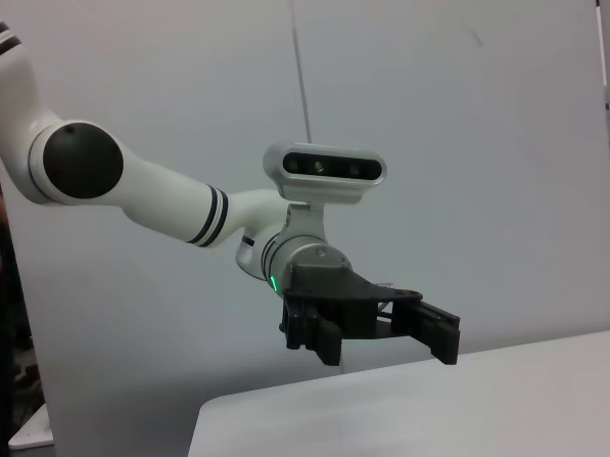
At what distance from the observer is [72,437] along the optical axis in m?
0.89

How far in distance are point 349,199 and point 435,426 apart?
317 mm

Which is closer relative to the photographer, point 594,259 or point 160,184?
point 160,184

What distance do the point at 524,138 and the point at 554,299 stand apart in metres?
0.24

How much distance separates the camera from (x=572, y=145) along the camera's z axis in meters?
0.88

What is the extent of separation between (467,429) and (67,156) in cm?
49.2

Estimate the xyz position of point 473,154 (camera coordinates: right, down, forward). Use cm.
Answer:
(23.8, -10.4, 87.4)

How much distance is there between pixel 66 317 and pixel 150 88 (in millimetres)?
334

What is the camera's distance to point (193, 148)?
846 millimetres

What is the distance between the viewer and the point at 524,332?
35.99 inches

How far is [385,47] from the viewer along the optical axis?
0.84 meters

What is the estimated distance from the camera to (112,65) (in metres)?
0.82

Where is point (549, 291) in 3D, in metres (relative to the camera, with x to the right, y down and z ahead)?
(0.358, 0.093, 0.910)

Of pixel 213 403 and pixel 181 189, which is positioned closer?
pixel 181 189

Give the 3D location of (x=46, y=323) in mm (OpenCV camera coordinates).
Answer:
(-355, 131, 863)

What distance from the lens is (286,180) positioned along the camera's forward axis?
18.90 inches

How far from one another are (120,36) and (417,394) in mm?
601

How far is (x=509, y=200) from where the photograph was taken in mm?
887

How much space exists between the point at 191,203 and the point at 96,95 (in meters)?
0.38

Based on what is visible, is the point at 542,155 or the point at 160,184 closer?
the point at 160,184

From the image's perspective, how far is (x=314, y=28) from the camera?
0.83 metres
